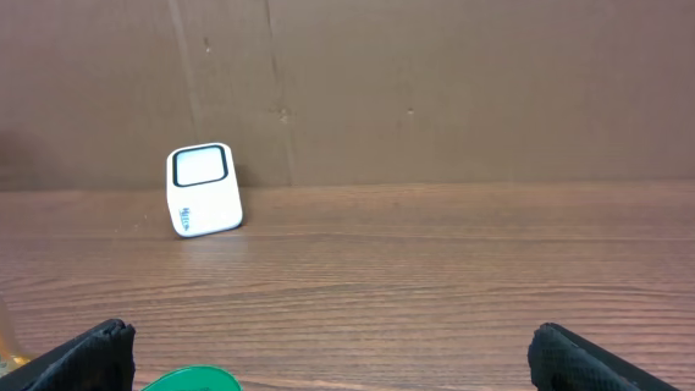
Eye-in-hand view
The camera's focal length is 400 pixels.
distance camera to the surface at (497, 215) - 52.1 cm
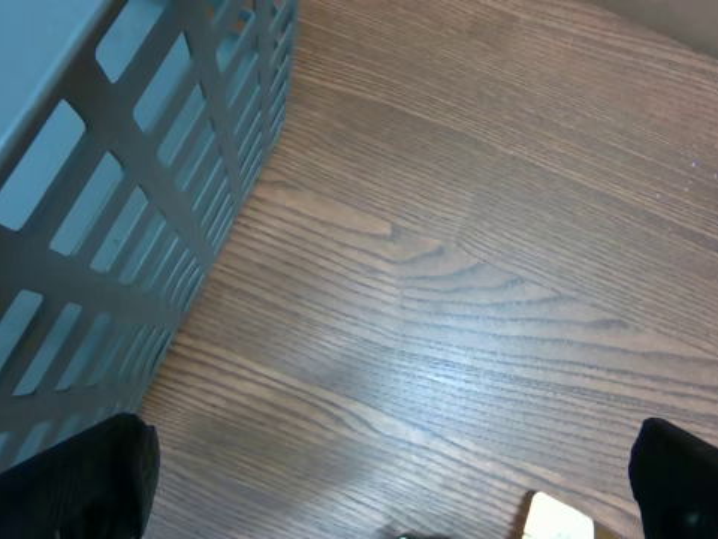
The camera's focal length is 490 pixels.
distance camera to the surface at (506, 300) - 34.1 cm
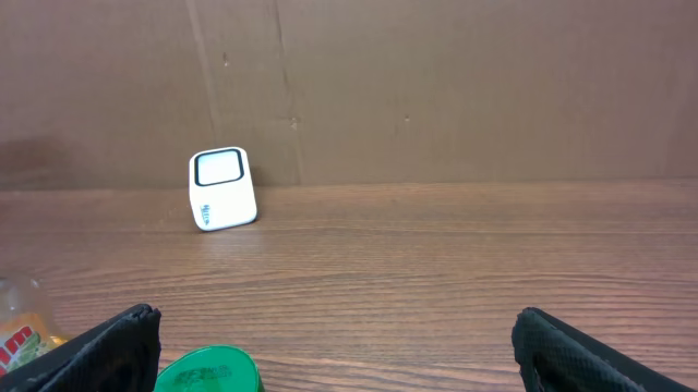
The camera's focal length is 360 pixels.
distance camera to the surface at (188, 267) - 44.6 cm
